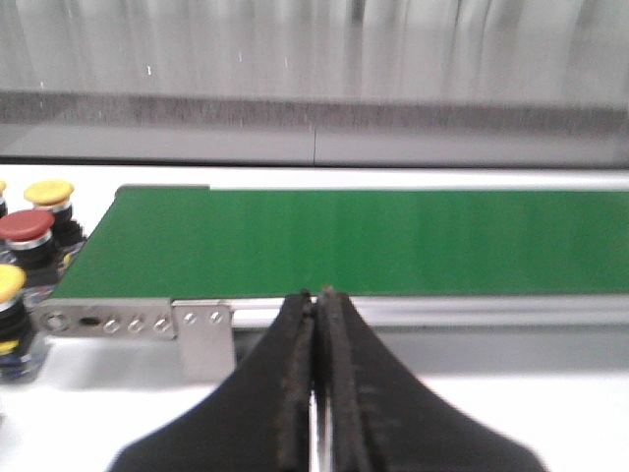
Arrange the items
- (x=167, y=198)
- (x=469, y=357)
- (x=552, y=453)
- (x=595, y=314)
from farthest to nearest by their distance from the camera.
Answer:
(x=167, y=198) > (x=469, y=357) > (x=595, y=314) > (x=552, y=453)

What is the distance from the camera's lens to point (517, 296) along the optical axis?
300 mm

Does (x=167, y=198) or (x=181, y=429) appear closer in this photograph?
(x=181, y=429)

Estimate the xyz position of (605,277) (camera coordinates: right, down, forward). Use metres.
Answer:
(0.189, 0.041, 0.316)

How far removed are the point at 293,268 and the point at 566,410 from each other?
19.6 centimetres

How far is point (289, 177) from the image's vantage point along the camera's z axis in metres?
0.597

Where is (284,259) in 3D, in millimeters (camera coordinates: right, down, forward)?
(-21, 31, 329)

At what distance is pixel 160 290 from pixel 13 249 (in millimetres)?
133

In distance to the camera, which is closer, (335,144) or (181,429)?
(181,429)

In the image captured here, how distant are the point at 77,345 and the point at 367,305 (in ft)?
0.696

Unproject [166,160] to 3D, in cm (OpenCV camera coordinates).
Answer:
(-18.9, -6.8, 61.3)

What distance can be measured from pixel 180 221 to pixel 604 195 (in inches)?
14.11

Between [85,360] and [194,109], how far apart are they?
325 mm

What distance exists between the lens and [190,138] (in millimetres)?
594

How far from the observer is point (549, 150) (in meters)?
0.608

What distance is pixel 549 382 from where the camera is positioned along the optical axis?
32.8 centimetres

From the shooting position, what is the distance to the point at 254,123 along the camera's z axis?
58.1 cm

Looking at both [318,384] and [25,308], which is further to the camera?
[25,308]

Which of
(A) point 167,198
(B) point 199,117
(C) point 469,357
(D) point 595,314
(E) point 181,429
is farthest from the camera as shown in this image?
(B) point 199,117

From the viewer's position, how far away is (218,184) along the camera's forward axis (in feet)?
1.881

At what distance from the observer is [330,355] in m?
0.093

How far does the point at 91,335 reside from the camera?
29.3cm

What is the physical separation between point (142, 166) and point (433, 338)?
1.389 ft
